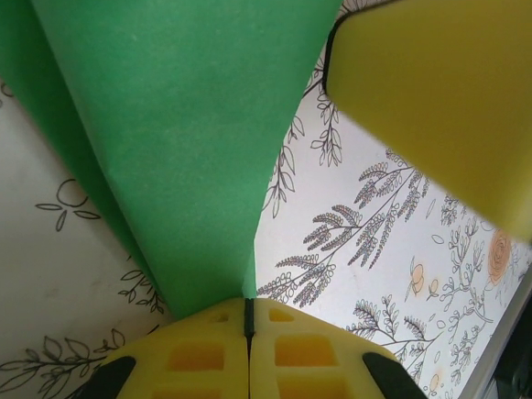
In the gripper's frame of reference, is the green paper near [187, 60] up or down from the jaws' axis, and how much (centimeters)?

From the hand camera's perspective, the green paper near [187, 60] is offset from the gripper centerline by 7 centimetres up.

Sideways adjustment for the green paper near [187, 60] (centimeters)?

Relative to the jaws, the side-to-side position of the green paper near [187, 60] is 1 centimetre left.

